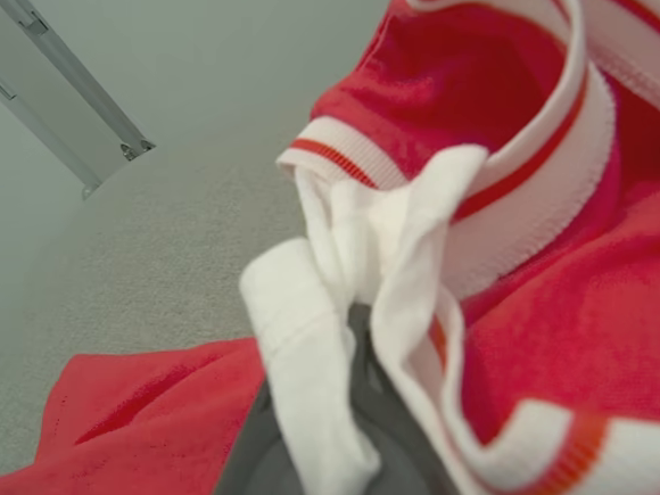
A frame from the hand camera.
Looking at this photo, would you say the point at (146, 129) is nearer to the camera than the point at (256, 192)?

No.

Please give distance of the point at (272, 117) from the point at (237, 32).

About 0.391 metres.

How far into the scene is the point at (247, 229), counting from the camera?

About 0.310 metres.

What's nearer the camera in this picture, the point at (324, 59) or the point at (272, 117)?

The point at (272, 117).

